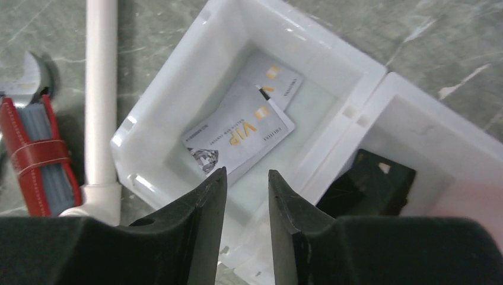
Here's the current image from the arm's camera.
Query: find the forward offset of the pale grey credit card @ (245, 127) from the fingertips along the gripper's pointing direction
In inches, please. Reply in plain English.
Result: The forward offset of the pale grey credit card @ (245, 127) from the gripper's fingertips along the gripper's pointing direction is 3.2 in.
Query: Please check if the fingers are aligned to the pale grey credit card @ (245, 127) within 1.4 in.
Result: No.
